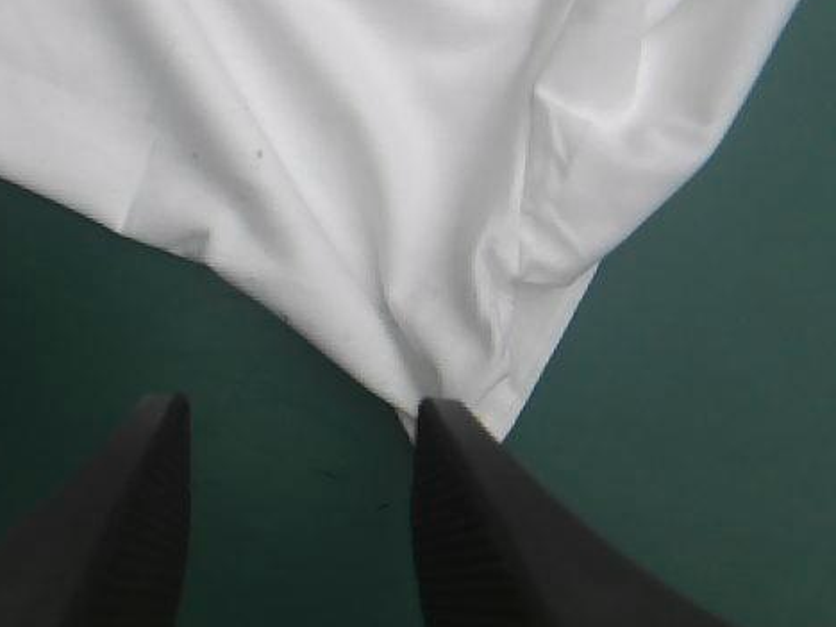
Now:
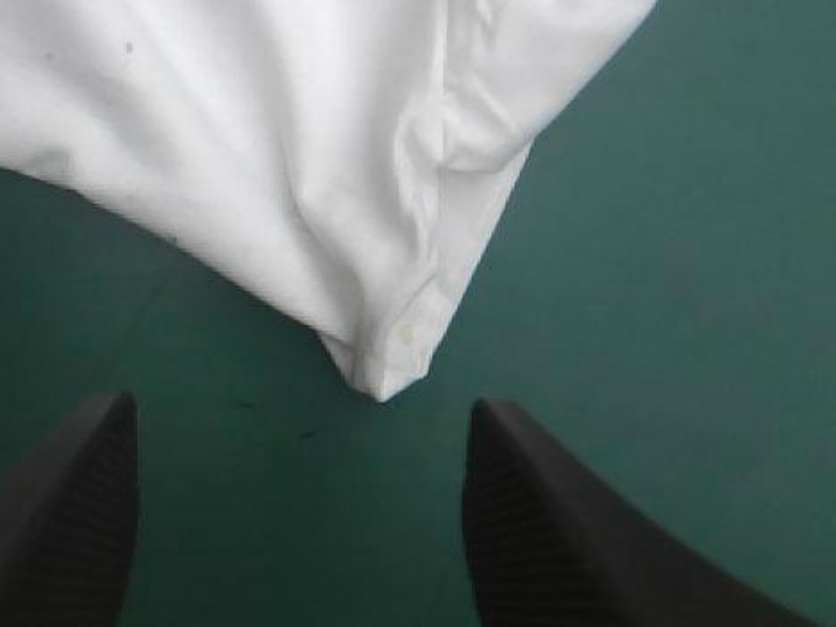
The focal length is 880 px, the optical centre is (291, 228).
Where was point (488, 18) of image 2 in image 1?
[563, 155]
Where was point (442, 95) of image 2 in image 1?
[519, 218]
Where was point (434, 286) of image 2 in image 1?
[506, 383]
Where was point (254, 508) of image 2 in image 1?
[331, 570]
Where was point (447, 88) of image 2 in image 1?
[524, 213]
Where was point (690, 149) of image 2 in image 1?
[746, 275]
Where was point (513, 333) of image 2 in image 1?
[575, 430]
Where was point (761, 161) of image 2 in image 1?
[813, 291]
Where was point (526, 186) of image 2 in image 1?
[592, 298]
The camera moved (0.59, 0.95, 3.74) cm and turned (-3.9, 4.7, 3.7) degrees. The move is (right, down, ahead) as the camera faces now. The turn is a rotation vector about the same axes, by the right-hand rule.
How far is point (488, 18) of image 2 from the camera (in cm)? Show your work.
Match in image 1: (563, 155)
Lens distortion: small
With the camera's turn undone = (563, 155) rotated by (3.9, -4.7, -3.7) degrees = (481, 82)
Parallax in y = 82 - 18 = 64 px
Pixels from centre = 82 - 228 = -146 px
Depth = (focal length × move down - pixels from centre × move ahead) / parallax = (880 × 0.95 - (-146) × 3.74) / 64 = (836 - (-546.04)) / 64 = 1382.04 / 64 = 21.6 cm
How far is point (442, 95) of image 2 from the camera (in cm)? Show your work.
Match in image 1: (519, 218)
Lens distortion: small
With the camera's turn undone = (519, 218) rotated by (3.9, -4.7, -3.7) degrees = (441, 146)
Parallax in y = 146 - 95 = 51 px
Pixels from centre = 146 - 228 = -82 px
Depth = (focal length × move down - pixels from centre × move ahead) / parallax = (880 × 0.95 - (-82) × 3.74) / 51 = (836 - (-306.68)) / 51 = 1142.68 / 51 = 22.4 cm
